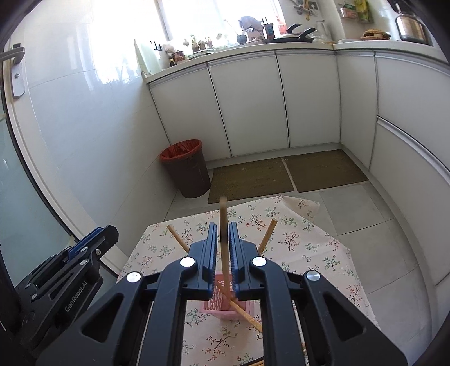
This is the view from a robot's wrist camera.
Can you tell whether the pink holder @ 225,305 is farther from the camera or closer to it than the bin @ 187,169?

closer

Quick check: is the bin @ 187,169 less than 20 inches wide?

yes

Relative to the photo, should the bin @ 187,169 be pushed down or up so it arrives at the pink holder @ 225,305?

down

